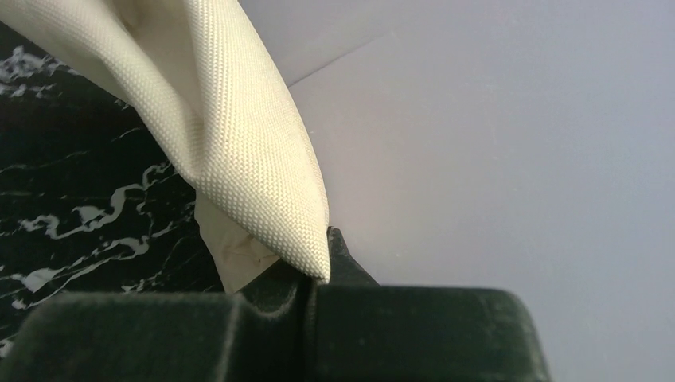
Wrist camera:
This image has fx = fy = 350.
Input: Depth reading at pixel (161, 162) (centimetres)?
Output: 36.5 cm
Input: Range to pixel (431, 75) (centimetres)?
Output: 35.7 cm
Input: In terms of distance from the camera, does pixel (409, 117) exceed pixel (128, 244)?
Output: yes
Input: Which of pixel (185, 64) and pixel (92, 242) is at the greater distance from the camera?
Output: pixel (92, 242)
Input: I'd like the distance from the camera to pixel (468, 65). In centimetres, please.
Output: 34.0 cm
